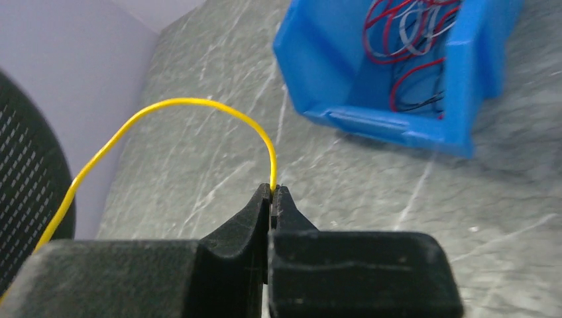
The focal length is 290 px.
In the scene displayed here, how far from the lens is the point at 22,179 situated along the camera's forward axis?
138 millimetres

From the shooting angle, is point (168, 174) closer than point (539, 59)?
No

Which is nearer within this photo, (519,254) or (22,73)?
(519,254)

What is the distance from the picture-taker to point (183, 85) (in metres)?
0.587

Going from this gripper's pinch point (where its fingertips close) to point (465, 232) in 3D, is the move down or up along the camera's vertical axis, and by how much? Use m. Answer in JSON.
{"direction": "down", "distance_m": 0.037}

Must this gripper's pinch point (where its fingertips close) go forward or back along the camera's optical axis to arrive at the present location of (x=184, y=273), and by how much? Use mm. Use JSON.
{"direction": "back", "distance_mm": 118}

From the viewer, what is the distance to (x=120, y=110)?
71.3cm

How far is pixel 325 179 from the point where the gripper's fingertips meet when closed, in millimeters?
162

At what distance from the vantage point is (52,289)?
0.030 metres

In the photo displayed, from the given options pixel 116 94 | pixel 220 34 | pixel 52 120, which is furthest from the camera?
pixel 116 94

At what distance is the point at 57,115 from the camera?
61.6 cm

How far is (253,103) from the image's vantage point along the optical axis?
0.422m

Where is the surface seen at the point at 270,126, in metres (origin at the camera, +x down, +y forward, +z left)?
(-0.042, 0.384, 0.022)

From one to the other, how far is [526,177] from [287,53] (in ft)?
0.660

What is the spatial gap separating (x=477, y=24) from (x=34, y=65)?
2.545 ft

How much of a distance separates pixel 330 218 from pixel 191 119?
13.55 inches

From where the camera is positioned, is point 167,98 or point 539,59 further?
point 167,98

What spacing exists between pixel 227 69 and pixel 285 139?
0.704 feet

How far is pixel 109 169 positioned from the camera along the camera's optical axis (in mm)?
680

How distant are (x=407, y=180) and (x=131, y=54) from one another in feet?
2.511

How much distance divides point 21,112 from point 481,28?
9.53 inches

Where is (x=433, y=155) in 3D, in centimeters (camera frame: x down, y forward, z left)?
(-0.2, 24.4, -12.6)

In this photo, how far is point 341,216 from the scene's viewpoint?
0.918 ft

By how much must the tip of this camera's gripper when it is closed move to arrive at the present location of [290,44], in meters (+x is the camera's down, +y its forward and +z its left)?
(-0.115, 0.095, -0.009)

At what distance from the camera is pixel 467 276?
0.204 metres

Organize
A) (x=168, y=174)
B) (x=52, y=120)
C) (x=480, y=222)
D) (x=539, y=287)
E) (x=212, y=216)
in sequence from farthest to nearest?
(x=52, y=120), (x=168, y=174), (x=212, y=216), (x=480, y=222), (x=539, y=287)

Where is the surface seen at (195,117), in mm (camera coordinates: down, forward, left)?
(-72, 517, 164)
